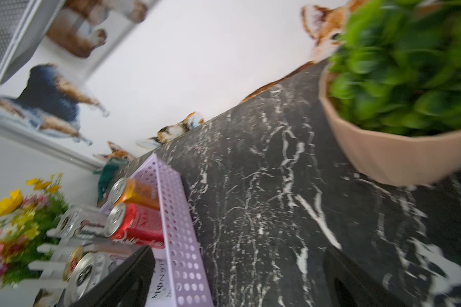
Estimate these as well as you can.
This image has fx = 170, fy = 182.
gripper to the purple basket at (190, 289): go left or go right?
left
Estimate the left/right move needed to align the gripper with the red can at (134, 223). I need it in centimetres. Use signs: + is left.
18.1
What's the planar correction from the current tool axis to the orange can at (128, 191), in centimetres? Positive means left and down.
21.7, 12.1
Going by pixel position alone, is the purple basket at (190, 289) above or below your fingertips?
below
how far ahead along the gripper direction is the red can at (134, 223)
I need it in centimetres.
15.1
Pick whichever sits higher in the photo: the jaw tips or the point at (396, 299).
the jaw tips
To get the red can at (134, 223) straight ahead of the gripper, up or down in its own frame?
down
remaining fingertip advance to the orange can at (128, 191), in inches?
8.2
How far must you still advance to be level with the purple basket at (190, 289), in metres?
0.074
